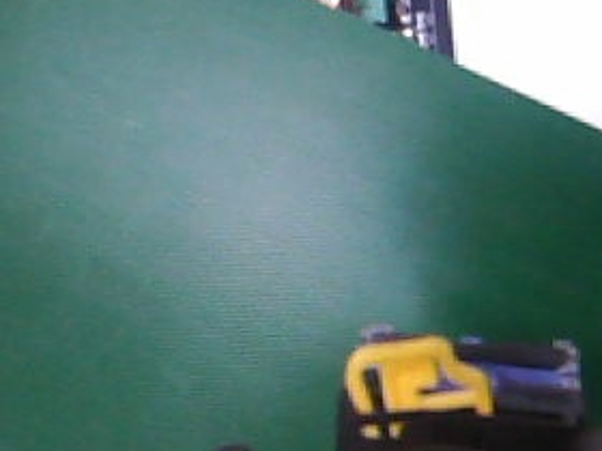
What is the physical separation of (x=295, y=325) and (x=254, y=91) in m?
0.04

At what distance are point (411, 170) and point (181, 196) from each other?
0.144 feet

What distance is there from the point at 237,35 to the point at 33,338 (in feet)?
0.23

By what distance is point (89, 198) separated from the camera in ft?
0.68

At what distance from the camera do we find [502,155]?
0.19 meters

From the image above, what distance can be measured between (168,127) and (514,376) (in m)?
0.11

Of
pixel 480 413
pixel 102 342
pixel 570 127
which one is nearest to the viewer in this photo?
pixel 480 413

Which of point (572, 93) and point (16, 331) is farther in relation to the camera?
point (572, 93)

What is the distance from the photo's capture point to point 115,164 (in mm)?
205

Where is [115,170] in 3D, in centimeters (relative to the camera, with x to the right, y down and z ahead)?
(-3.5, -1.0, 20.5)

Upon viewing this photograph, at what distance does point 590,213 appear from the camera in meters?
0.18

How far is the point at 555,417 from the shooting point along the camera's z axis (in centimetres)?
11.0

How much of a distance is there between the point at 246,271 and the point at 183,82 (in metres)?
0.04

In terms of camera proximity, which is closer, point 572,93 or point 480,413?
point 480,413

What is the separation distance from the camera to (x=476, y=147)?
0.19 m

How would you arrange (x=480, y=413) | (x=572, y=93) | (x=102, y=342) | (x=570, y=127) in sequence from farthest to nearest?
(x=572, y=93) → (x=102, y=342) → (x=570, y=127) → (x=480, y=413)

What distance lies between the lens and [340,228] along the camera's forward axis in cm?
19.6

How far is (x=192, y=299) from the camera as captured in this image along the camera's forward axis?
0.667ft

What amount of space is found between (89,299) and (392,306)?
2.30 inches

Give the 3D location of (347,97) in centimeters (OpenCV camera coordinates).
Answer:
(0.9, -2.4, 19.4)

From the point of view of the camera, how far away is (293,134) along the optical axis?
0.20 m

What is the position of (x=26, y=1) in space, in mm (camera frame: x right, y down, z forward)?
(-51, -42, 206)

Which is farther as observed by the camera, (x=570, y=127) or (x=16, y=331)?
(x=16, y=331)
